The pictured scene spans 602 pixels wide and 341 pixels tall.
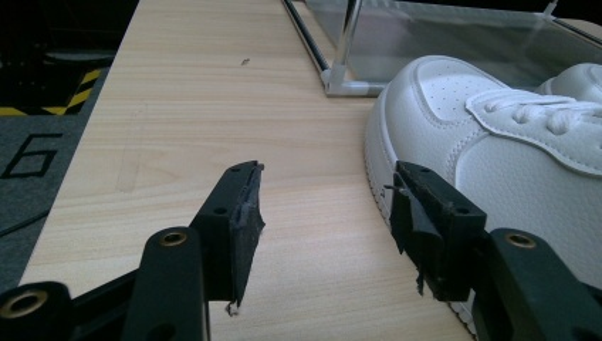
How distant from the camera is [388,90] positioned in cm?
20.8

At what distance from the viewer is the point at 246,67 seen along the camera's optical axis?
283 mm

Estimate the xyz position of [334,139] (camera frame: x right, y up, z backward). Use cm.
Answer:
(2.4, 2.2, -22.4)

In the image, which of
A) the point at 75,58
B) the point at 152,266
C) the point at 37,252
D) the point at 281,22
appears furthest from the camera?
the point at 75,58

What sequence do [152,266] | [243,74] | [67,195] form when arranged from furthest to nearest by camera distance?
1. [243,74]
2. [67,195]
3. [152,266]

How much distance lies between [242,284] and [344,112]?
7.62 inches

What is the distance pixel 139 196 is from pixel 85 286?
0.051m

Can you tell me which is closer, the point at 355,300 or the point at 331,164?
the point at 355,300

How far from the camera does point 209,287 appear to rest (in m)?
0.074

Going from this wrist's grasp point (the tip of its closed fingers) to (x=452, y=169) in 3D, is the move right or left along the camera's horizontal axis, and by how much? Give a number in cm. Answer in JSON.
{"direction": "right", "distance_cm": 5.9}

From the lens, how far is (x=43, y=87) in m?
1.253

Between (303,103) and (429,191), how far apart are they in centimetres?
18.4

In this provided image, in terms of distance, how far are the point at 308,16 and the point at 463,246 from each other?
39.1 cm

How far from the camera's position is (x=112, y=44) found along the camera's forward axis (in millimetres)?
1432

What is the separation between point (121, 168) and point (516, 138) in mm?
201

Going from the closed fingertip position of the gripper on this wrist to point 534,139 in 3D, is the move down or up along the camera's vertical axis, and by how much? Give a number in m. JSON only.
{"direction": "up", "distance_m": 0.019}

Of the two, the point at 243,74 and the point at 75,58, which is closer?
the point at 243,74

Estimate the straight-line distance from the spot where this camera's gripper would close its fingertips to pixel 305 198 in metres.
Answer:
0.069

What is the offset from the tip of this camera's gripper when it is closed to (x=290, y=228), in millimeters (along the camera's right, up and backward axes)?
(-15, -23, -52)

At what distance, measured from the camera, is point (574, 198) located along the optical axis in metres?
0.102

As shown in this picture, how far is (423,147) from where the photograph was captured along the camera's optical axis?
15.6cm

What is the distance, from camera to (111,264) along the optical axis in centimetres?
13.8

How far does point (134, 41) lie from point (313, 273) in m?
0.278

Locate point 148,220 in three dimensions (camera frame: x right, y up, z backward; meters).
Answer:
(-0.078, -0.026, -0.157)

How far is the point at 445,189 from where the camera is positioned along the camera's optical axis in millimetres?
83

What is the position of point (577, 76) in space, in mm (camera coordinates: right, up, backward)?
(205, 70, -227)

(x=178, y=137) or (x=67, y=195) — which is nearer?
(x=67, y=195)
